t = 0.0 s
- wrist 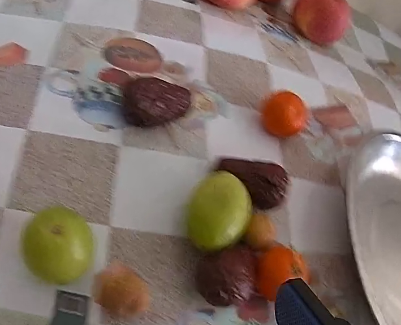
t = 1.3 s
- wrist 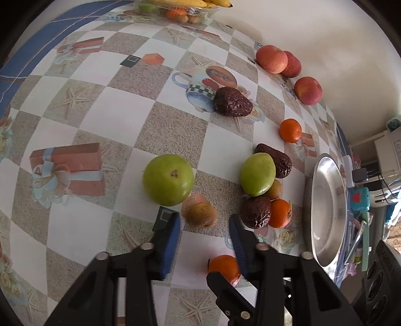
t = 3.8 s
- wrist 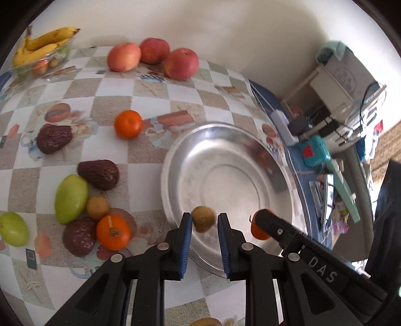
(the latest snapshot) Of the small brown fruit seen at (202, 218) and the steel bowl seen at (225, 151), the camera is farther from the steel bowl.
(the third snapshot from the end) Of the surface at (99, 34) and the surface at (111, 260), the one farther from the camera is the surface at (99, 34).
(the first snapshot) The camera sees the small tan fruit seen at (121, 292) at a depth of 16.9cm.
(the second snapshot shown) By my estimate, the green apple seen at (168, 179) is 9.3cm from the camera.
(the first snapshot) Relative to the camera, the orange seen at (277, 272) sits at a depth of 20.1cm.
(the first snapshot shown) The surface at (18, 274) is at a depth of 16.9cm.
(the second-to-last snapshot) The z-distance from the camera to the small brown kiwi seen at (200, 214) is 12.5cm.
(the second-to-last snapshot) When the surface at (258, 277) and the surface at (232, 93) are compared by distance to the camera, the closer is the surface at (258, 277).
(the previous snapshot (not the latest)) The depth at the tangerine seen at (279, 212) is 15.6cm.
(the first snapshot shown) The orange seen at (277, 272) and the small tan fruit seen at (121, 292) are 9.5cm apart.
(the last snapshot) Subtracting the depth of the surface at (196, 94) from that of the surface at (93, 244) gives -17.2cm.
